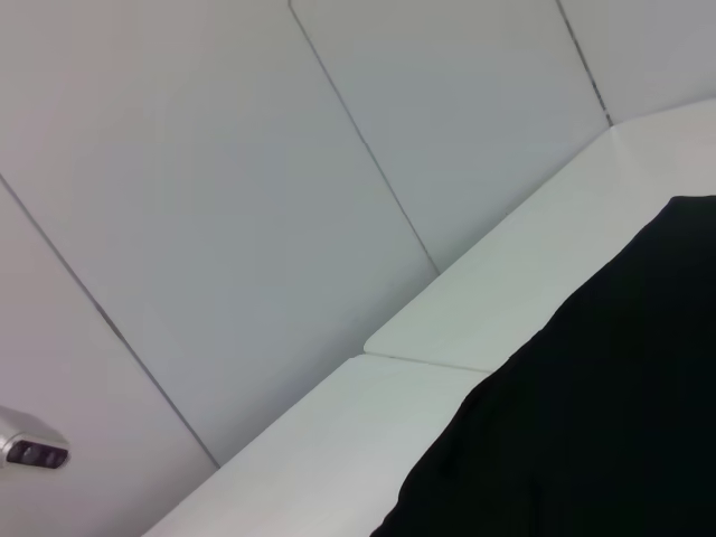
Quick one: the surface at (430, 216) or the shirt at (604, 424), which is farther out from the camera?
=> My answer is the surface at (430, 216).
Could you estimate how far the surface at (383, 392) is from the camera?
=> Close to 71.6 cm.
What's the depth to the surface at (506, 133)?
=> 99.6 cm or so.
